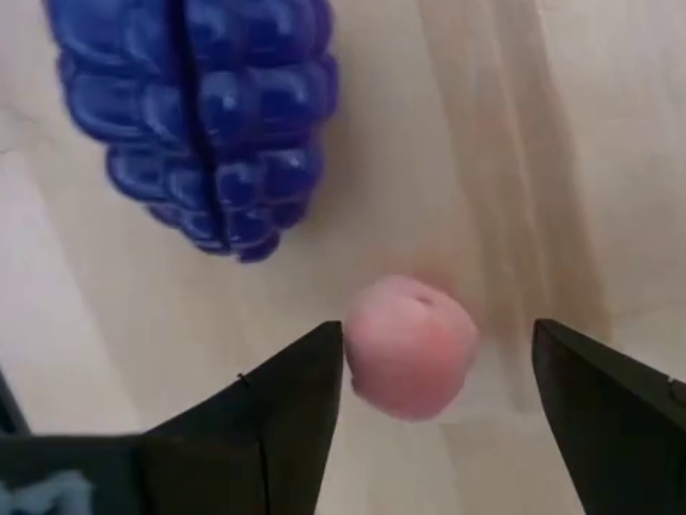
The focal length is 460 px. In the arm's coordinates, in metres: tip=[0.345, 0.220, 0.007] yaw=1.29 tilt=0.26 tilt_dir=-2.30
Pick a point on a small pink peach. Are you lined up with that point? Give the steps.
Small pink peach: pixel (412, 348)
Spot straight below the gripper: (436, 339)
Offset right in the picture ≈ -0.004 m
Offset up in the picture ≈ 0.001 m
Picture right, in the arm's axes = (cos(yaw), sin(yaw)) = (cos(1.29), sin(1.29)) = (0.277, 0.961)
Picture up, in the arm's axes = (-sin(yaw), cos(yaw)) = (-0.961, 0.277)
Move = offset right × picture right + offset up × picture up = -0.004 × (0.277, 0.961) + 0.001 × (-0.961, 0.277) = (-0.002, -0.004) m
Target = tip + move = (0.345, 0.220) + (-0.002, -0.004) = (0.343, 0.216) m
Length of the move = √((-0.002)² + (-0.004)²) = 0.004 m
Lined up (within 0.02 m)? 0.004 < 0.02, so yes
